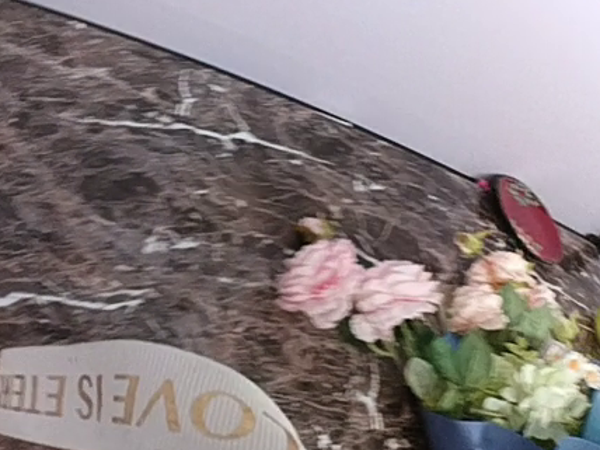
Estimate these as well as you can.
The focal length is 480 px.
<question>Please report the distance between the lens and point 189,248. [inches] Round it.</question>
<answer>It's roughly 14 in from the lens.</answer>
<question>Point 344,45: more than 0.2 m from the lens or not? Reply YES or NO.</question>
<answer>YES</answer>
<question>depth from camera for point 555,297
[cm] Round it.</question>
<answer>It's about 63 cm away.</answer>
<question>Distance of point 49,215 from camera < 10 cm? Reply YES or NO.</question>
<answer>NO</answer>
